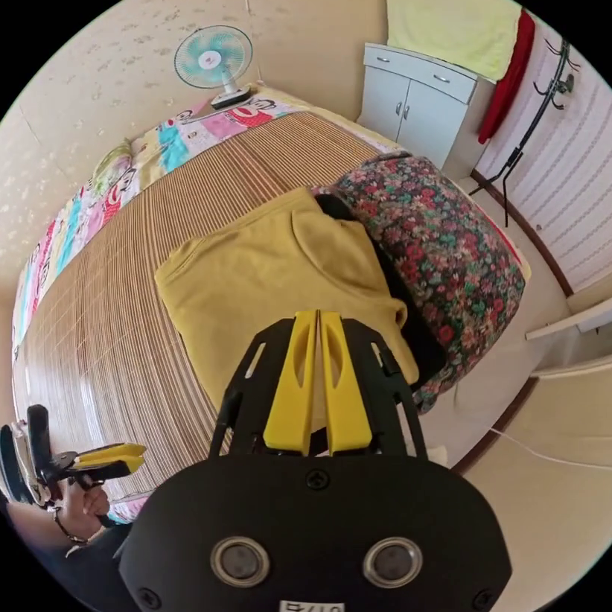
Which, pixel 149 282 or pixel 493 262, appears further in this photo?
pixel 149 282

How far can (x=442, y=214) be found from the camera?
0.322 metres

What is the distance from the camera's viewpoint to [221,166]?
49.7 centimetres

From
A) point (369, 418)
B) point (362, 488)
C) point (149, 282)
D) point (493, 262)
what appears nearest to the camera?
point (362, 488)

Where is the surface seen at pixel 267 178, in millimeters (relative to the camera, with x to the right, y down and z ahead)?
(-94, -307, 448)

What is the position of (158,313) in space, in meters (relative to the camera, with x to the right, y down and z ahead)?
(-0.296, 0.011, 0.361)

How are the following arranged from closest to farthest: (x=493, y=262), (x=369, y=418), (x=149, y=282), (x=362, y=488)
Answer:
1. (x=362, y=488)
2. (x=369, y=418)
3. (x=493, y=262)
4. (x=149, y=282)

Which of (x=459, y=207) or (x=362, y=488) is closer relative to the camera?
(x=362, y=488)

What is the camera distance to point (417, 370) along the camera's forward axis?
0.227 m

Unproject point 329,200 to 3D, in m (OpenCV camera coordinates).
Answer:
(0.036, -0.168, 0.308)

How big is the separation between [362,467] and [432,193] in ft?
1.529

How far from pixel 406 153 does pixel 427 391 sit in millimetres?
511

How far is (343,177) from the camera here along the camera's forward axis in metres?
0.394

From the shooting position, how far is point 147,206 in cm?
50.5

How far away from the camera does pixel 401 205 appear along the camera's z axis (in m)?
0.339

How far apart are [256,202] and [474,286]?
45.8cm

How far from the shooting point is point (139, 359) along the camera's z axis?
0.334 m

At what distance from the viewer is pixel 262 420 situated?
6.3 cm

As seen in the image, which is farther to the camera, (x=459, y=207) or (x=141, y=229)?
(x=141, y=229)

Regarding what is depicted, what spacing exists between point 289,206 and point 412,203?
23.4 cm

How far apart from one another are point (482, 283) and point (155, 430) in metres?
0.646

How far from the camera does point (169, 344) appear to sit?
0.335 metres

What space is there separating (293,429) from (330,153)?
23.20 inches
